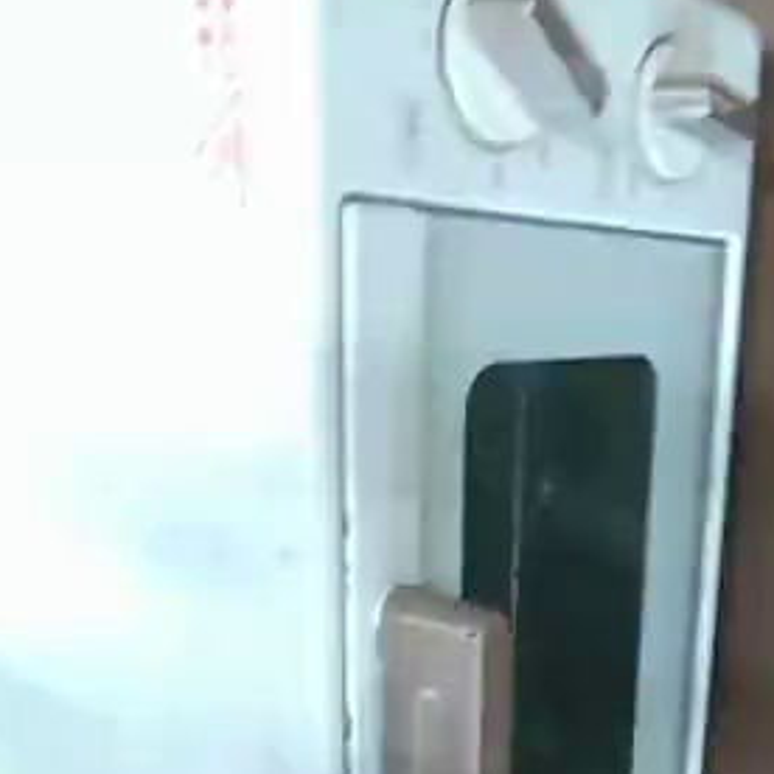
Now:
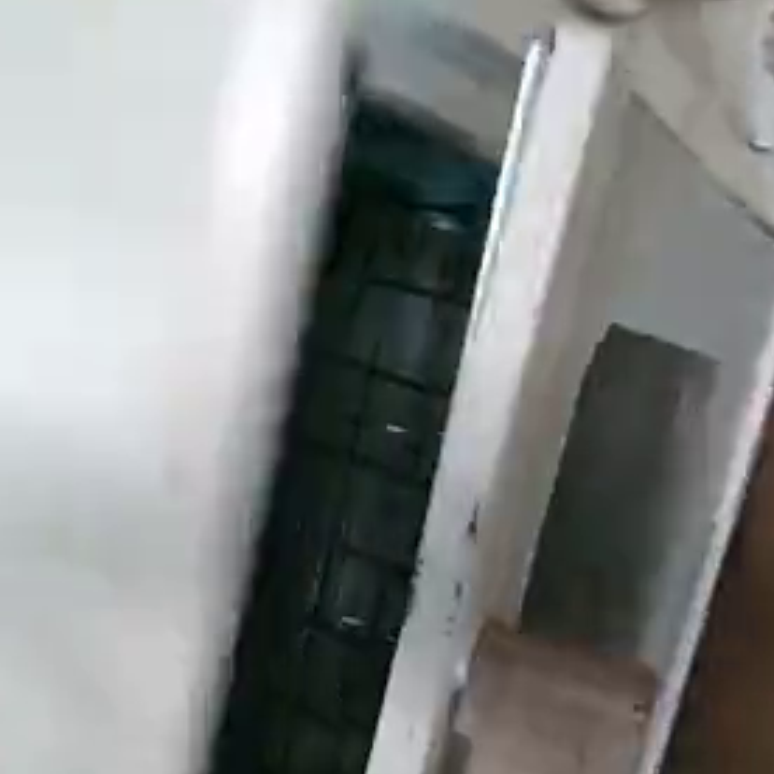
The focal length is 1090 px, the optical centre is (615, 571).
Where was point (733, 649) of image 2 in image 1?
[750, 575]
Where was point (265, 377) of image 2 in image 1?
[331, 471]
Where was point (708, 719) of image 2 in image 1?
[741, 636]
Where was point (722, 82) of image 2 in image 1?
[624, 148]
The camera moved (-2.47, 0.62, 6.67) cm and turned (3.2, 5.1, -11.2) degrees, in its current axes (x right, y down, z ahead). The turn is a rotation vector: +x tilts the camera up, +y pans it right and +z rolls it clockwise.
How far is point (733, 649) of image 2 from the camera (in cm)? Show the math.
Match in image 1: (750, 575)
Lens distortion: small
Corrected for the turn = (750, 575) rotated by (-3.2, -5.1, 11.2) degrees = (644, 652)
Shift in x = 644 − 733 = -89 px
Pixels from centre = 644 − 615 = 29 px
Depth = (focal length × move right − pixels from centre × move ahead) ÷ shift = (1090 × (-2.47) − 29 × 6.67) ÷ (-89) = (-2692.3 − 193.43) ÷ (-89) = -2885.73 ÷ (-89) = 32.4 cm
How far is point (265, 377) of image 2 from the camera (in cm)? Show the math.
Match in image 1: (331, 471)
Lens distortion: small
Corrected for the turn = (331, 471) rotated by (-3.2, -5.1, 11.2) degrees = (247, 466)
Shift in y = 466 − 377 = 89 px
Pixels from centre = 466 − 571 = -105 px
Depth = (focal length × move down − pixels from centre × move ahead) ÷ shift = (1090 × 0.62 − (-105) × 6.67) ÷ 89 = (675.8 − (-700.35)) ÷ 89 = 1376.15 ÷ 89 = 15.5 cm
